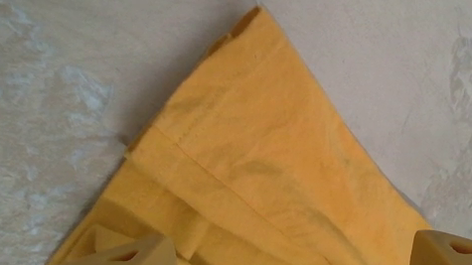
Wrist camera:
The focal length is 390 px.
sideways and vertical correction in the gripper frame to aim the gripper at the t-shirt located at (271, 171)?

10 millimetres to the left; 47 millimetres down

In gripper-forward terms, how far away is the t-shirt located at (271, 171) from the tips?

100 millimetres

